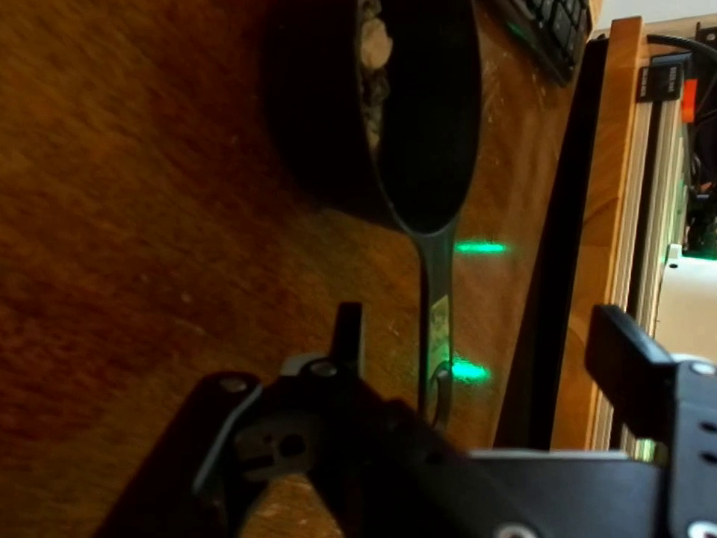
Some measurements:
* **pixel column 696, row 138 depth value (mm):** 718
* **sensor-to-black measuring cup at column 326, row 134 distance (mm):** 146
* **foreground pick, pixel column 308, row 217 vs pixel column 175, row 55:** pixel column 175, row 55
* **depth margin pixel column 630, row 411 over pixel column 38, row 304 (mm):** 22
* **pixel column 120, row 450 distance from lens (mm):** 131
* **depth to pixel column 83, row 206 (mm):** 119
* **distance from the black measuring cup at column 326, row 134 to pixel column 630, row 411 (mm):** 106
